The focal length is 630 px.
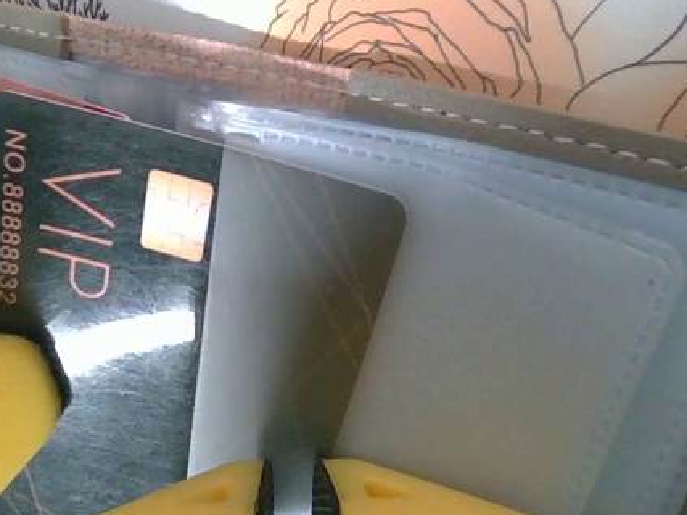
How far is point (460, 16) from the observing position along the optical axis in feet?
0.229

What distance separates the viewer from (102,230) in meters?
0.081

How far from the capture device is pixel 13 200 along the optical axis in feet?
0.265

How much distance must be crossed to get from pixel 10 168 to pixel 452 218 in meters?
0.057

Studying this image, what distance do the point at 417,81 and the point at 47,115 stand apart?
0.047 metres

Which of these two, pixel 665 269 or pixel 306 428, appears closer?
pixel 665 269

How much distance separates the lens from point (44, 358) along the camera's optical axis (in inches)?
3.52

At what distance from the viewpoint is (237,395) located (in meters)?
0.087

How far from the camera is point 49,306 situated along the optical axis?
0.087m

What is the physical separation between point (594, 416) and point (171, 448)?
0.059m

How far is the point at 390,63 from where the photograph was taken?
75 mm

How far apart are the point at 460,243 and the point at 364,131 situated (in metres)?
0.017

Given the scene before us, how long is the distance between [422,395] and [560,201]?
2.9 centimetres

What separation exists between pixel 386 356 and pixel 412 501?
0.69 inches

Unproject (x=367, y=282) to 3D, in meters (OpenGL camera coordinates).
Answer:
(0.003, -0.003, -0.077)

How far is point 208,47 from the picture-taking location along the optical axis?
0.254 feet

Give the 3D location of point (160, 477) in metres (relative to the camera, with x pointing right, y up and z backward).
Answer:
(-0.029, -0.034, -0.097)

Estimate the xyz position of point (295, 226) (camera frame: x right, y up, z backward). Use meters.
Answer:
(-0.006, 0.004, -0.077)

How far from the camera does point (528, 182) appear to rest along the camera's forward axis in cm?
6.8
